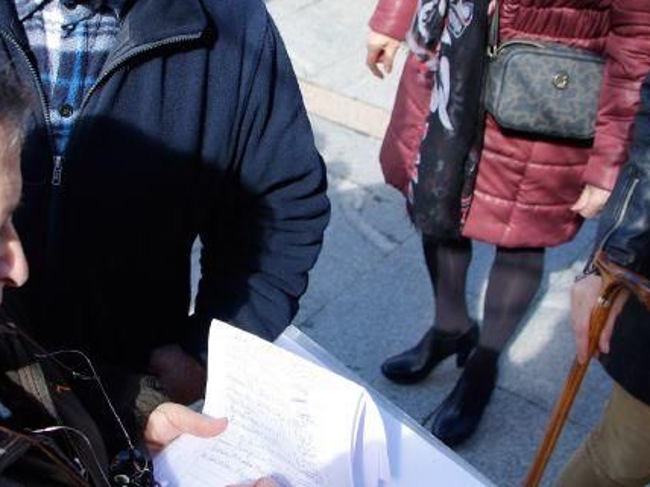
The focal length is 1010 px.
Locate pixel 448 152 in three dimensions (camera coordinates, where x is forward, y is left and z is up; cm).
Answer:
(261, -32, 23)

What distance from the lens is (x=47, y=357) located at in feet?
4.75

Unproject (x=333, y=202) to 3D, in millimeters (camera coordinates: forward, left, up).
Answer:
(3921, -31, 160)

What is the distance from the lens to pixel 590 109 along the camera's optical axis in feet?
8.15

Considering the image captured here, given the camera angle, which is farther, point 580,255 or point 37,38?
point 580,255

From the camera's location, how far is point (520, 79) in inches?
95.8

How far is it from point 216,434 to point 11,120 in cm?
60

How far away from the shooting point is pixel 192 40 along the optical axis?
1571mm

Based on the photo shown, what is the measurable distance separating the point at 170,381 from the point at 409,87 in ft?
4.12

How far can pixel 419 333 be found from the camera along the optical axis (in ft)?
11.1

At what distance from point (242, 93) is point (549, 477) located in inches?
65.3

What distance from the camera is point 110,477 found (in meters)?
1.39

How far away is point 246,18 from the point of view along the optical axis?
1.68m

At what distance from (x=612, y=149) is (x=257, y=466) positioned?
1.45 metres

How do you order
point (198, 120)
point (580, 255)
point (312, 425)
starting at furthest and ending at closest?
point (580, 255), point (198, 120), point (312, 425)

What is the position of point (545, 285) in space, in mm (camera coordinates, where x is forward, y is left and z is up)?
(3643, -775, -145)

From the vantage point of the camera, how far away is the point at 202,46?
5.28 feet

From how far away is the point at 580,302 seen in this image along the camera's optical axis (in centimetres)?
207

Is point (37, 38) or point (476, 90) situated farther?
point (476, 90)

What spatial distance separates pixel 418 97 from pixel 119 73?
1317 mm

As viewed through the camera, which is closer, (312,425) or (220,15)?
(312,425)

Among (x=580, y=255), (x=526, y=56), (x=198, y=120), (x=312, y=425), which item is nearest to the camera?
(x=312, y=425)

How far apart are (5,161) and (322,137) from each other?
10.8 feet
